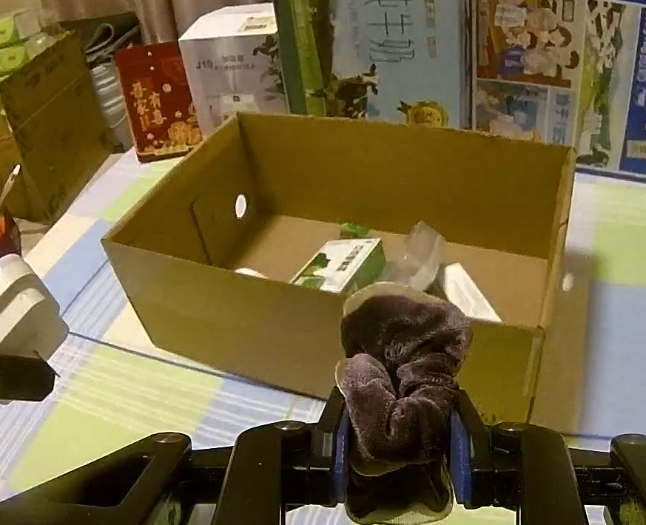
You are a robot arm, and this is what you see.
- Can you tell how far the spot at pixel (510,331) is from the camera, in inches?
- 11.5 inches.
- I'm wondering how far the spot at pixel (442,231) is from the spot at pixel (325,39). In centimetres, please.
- 24.5 centimetres.
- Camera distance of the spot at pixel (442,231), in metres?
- 0.536 metres.
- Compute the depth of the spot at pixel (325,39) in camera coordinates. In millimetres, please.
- 572 millimetres.
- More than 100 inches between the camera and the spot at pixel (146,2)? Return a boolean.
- False
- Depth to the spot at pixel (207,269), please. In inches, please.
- 14.6 inches.
